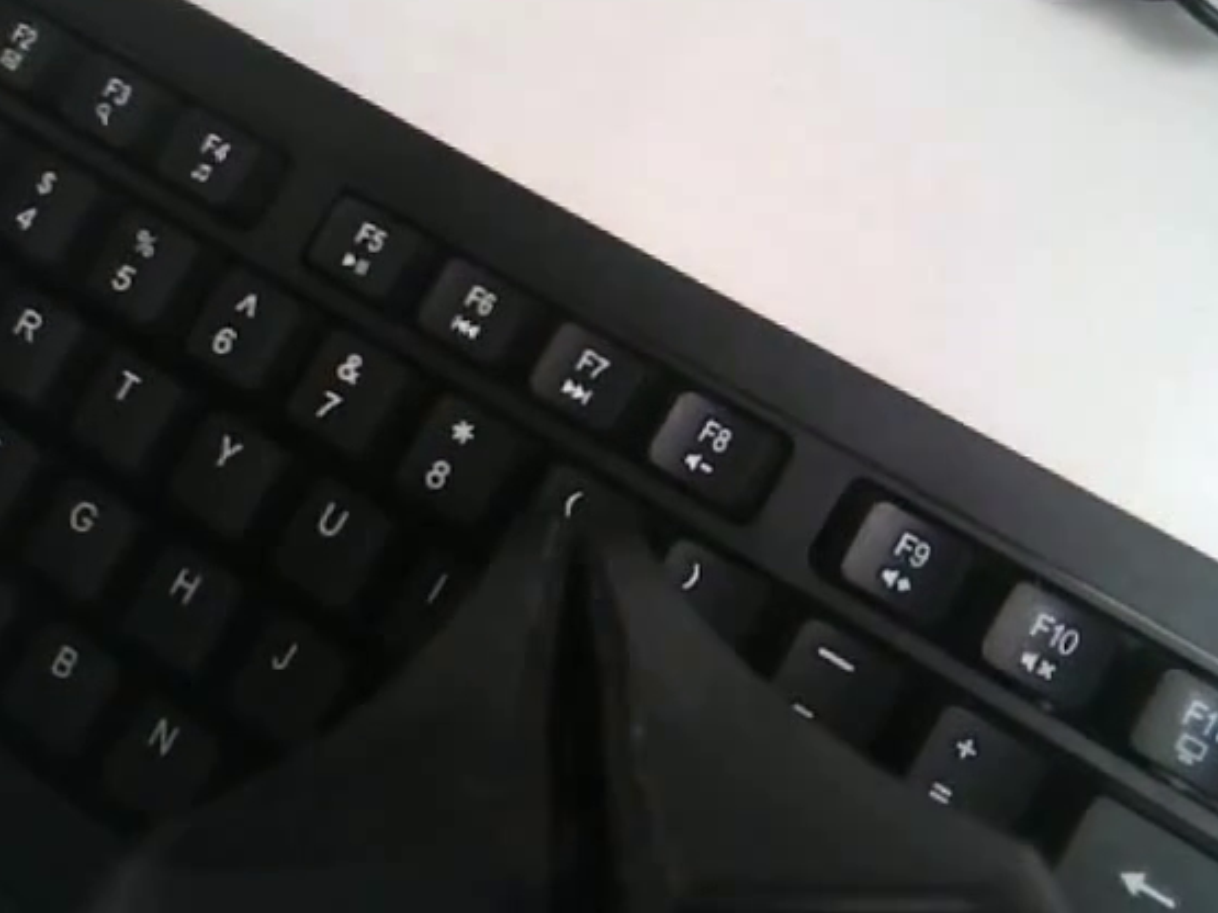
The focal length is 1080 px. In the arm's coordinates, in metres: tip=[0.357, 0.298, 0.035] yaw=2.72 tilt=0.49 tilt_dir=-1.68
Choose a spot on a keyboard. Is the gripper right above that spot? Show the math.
Keyboard: at (224, 365)
Spot straight below the gripper: (596, 618)
Error right in the picture ≈ -0.056 m
Error up in the picture ≈ 0.034 m
Picture right, in the arm's axes = (cos(yaw), sin(yaw)) = (cos(2.72), sin(2.72)) = (-0.912, 0.409)
Picture up, in the arm's axes = (-sin(yaw), cos(yaw)) = (-0.409, -0.912)
Move = error right * picture right + error up * picture up = -0.056 * (-0.912, 0.409) + 0.034 * (-0.409, -0.912) = (0.037, -0.054) m
New position = tip + move = (0.357, 0.298) + (0.037, -0.054) = (0.394, 0.244) m
Distance to move = sqrt(0.037^2 + (-0.054)^2) = 0.065 m
Lined up (within 0.02 m)? 0.065 >= 0.02, so no
